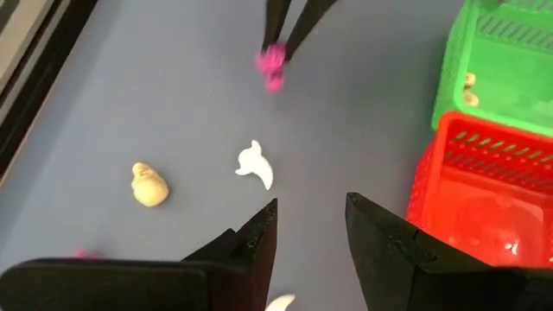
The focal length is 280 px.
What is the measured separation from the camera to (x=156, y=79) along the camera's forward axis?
224 mm

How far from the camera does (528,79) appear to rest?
21.4cm

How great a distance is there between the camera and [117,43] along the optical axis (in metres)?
0.23

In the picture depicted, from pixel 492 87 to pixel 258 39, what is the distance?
187 millimetres

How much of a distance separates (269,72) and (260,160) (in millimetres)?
60

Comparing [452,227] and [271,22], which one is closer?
[271,22]

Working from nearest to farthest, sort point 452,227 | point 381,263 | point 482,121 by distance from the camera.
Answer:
point 381,263 < point 482,121 < point 452,227

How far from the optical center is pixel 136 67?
22.7 cm

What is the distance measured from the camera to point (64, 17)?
0.22 meters

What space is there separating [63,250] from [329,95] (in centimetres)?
22.5

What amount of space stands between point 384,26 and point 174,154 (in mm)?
198

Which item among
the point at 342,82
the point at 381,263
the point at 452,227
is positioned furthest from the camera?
the point at 342,82

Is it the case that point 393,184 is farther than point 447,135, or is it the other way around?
point 393,184

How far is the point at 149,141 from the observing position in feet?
0.70

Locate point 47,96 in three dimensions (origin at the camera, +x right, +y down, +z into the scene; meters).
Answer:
(-0.187, -0.050, 0.223)

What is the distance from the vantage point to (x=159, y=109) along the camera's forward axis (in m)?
0.22

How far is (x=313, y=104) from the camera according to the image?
21.6cm

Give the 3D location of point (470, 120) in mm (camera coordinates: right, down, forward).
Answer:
(104, -21, 151)

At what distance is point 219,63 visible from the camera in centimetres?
22.6

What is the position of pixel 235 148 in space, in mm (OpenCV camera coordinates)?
(-33, -7, 210)

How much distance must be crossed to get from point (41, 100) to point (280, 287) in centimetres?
23.4

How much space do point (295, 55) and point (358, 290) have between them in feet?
0.59

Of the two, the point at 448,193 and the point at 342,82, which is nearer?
the point at 448,193
